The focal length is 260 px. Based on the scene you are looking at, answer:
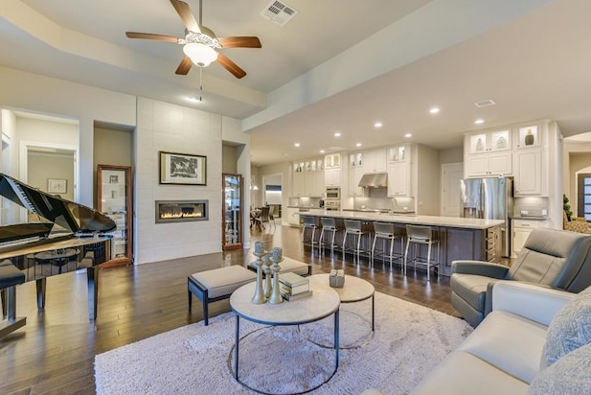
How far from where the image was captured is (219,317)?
2708 mm

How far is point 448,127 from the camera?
5.88 metres

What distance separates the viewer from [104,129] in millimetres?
4953

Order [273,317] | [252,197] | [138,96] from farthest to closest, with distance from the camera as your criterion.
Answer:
[252,197], [138,96], [273,317]

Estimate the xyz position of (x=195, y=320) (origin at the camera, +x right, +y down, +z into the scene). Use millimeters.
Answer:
(-1015, 1254, 2645)

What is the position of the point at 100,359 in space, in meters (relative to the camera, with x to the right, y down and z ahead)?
(-1.50, 1.24, 1.99)

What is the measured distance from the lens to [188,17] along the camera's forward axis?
2361 mm

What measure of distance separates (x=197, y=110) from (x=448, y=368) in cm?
580

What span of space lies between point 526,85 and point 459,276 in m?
3.03

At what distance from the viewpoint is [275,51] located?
3.74m

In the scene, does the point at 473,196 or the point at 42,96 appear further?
the point at 473,196

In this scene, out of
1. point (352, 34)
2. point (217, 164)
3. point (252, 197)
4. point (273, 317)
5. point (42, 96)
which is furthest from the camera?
point (252, 197)

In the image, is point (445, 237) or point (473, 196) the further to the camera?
point (473, 196)

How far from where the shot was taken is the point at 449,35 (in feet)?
8.78

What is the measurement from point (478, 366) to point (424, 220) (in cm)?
346

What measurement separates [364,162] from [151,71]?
21.4 feet

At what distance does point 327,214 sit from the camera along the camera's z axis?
6.00 metres

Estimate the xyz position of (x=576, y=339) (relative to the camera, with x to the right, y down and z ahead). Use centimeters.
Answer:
(97, 49, 90)

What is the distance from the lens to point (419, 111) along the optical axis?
15.7 feet

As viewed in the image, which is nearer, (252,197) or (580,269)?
(580,269)

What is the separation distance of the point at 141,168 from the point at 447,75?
5.17 m

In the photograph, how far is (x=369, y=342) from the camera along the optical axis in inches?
86.8

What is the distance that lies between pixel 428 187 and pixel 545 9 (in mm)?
6133
